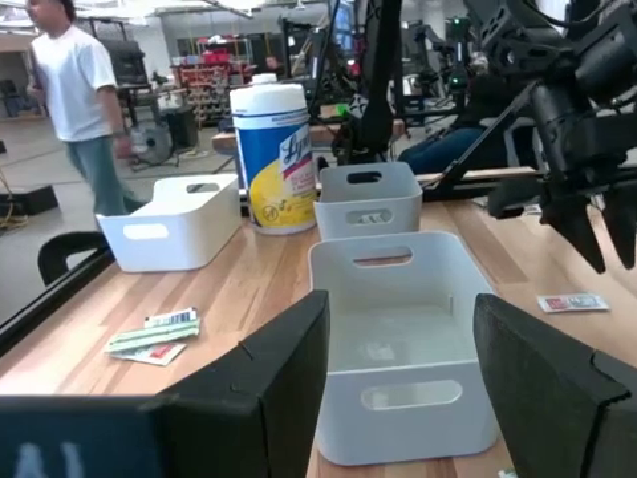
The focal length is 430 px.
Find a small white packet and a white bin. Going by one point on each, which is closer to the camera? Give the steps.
Small white packet: pixel (572, 303), depth ≈ 44.0 cm
White bin: pixel (177, 231), depth ≈ 57.5 cm
Comparison: 44.0 < 57.5
Closer: small white packet
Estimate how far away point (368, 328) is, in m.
0.428
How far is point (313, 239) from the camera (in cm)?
66.8
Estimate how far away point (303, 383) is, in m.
0.077
